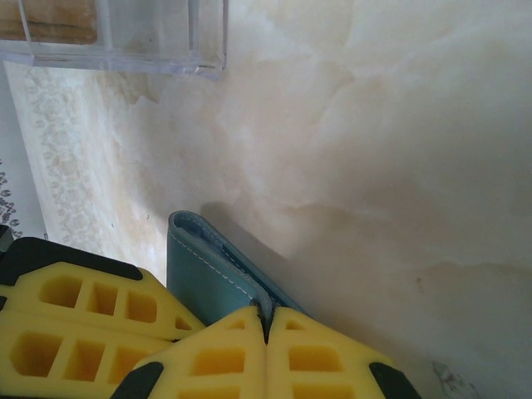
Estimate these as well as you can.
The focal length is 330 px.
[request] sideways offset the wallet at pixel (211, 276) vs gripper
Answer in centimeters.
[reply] Approximately 1.9 cm to the left.
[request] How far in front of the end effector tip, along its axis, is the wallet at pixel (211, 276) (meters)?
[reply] I'd say 0.018 m.
